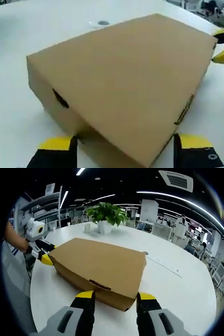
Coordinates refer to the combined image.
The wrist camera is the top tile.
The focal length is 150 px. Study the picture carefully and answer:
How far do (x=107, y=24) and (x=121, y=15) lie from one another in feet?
0.429

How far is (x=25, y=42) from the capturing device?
13.47 inches

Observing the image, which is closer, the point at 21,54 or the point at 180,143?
the point at 180,143

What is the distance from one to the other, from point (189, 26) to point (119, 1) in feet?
1.960

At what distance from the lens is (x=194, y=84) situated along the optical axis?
130mm

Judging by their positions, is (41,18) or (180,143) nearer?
(180,143)

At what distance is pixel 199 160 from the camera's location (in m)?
0.067

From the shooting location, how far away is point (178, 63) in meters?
0.155

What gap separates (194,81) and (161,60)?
0.043 meters

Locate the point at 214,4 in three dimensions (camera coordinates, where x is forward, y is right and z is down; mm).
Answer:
(3272, 3010, -2300)

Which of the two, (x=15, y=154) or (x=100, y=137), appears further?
(x=15, y=154)

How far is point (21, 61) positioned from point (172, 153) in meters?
0.322

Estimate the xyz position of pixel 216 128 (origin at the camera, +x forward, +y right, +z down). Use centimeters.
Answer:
(19.7, 16.8, 7.7)

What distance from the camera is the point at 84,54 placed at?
147 millimetres

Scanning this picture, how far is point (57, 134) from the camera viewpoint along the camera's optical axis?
18.0 cm

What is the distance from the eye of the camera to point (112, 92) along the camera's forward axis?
116 millimetres

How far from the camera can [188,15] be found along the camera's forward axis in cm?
73.2
